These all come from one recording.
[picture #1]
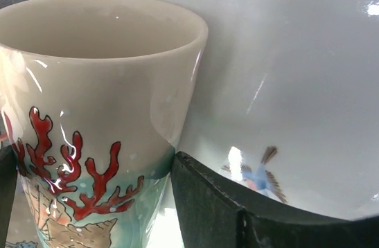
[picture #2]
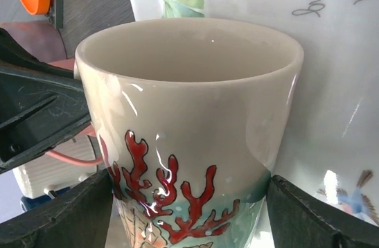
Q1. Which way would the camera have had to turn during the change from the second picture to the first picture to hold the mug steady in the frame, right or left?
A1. left

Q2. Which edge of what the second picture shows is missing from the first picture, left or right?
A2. left

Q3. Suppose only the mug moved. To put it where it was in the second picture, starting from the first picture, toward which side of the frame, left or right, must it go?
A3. right

